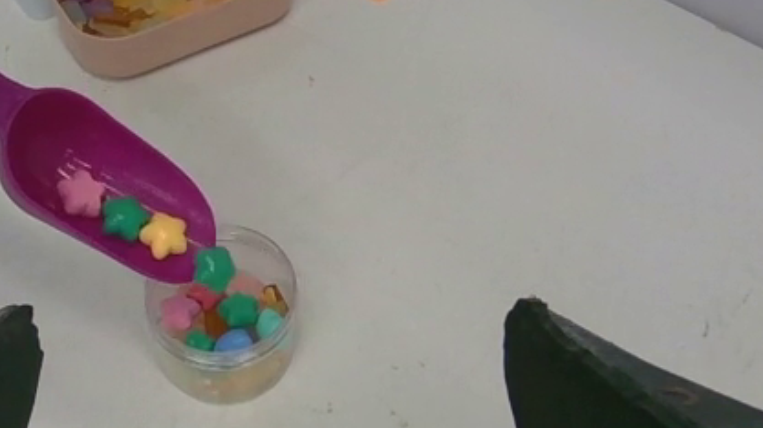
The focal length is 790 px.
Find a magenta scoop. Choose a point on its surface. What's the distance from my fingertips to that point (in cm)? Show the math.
Where the fingertips would meet: pixel (268, 319), depth: about 14.9 cm
Magenta scoop: pixel (50, 127), depth: about 35.9 cm
Ahead = object depth - fingertip depth = 35.9 - 14.9 = 21.0 cm
Right of the fingertips: about -10.1 cm
Down from the fingertips: about -6.2 cm
Distance = sqrt(ahead^2 + right^2 + down^2) = sqrt(21.0^2 + (-10.1)^2 + (-6.2)^2) = 24.1 cm
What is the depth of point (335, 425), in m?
0.44
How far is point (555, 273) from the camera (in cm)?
50.7
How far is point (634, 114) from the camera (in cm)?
59.5
